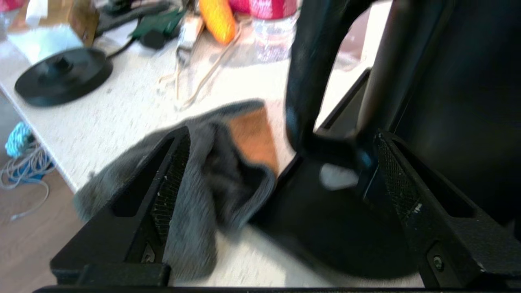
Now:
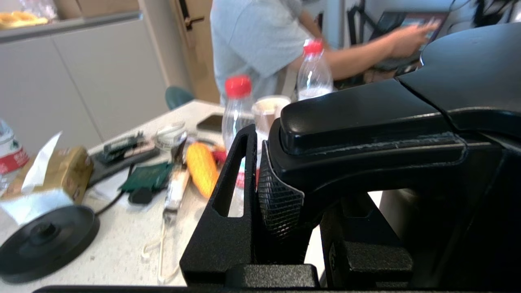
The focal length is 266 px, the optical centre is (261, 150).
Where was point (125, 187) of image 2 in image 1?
[135, 34]
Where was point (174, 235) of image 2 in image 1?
[188, 75]
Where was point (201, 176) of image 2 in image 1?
[216, 19]
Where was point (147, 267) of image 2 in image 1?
[163, 98]
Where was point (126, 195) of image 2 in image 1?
[137, 41]
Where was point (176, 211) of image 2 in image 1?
[189, 51]
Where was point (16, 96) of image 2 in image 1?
out of view
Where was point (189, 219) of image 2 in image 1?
[203, 62]
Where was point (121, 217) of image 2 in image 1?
[134, 60]
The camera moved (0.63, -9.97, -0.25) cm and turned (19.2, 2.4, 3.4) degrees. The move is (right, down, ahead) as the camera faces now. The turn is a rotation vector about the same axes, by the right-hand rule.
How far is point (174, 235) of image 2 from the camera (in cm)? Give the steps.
Same point in image 1: (188, 75)
Lens distortion: small
Corrected for the turn = (188, 75) rotated by (-19.2, -2.4, -3.4) degrees = (177, 170)
Disparity in y = 170 − 235 = -65 px
Pixels from centre = 170 − 150 = 20 px
Depth = (focal length × move down − pixels from centre × move ahead) / disparity = (266 × (-9.97) − 20 × (-0.25)) / (-65) = (-2652.02 − (-5)) / (-65) = -2647.02 / (-65) = 40.7 cm
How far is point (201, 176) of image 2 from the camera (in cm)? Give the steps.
Same point in image 1: (216, 19)
Lens distortion: small
Corrected for the turn = (216, 19) rotated by (-19.2, -2.4, -3.4) degrees = (205, 119)
Disparity in y = 119 − 176 = -57 px
Pixels from centre = 119 − 150 = -31 px
Depth = (focal length × move down − pixels from centre × move ahead) / disparity = (266 × (-9.97) − (-31) × (-0.25)) / (-57) = (-2652.02 − 7.75) / (-57) = -2659.77 / (-57) = 46.7 cm
